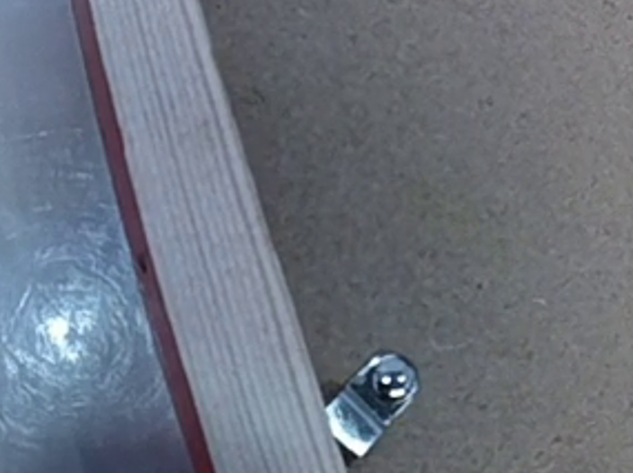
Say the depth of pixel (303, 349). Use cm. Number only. 9.6
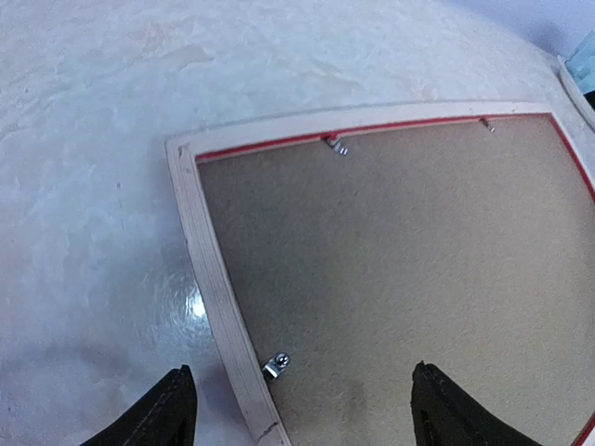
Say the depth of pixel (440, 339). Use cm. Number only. 18.1
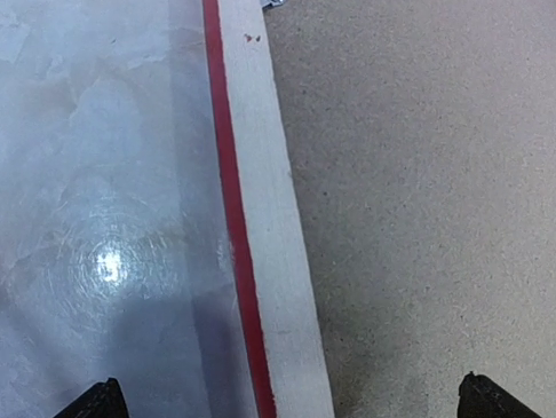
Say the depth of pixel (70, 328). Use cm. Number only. 9.8
